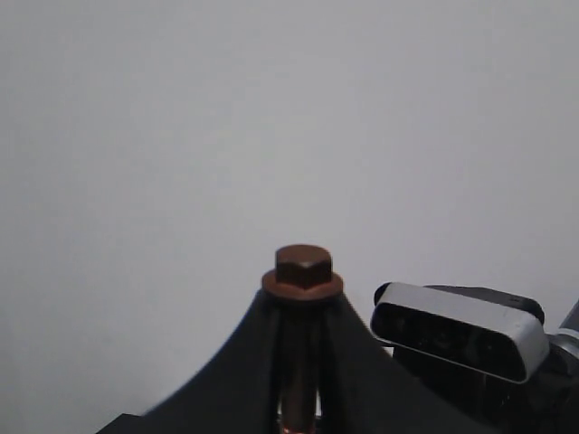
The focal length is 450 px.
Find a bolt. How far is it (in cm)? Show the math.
Location: (302, 264)
Edges: (276, 267), (331, 267)
Span in the image = 331 − 276 = 55 px
Actual span ≈ 1.3 cm
Distance = focal length × actual span / span in the image = 450 × 1.3 / 55 = 10.6 cm
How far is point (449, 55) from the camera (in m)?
0.552
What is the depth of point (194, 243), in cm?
69.9
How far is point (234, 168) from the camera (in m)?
0.659
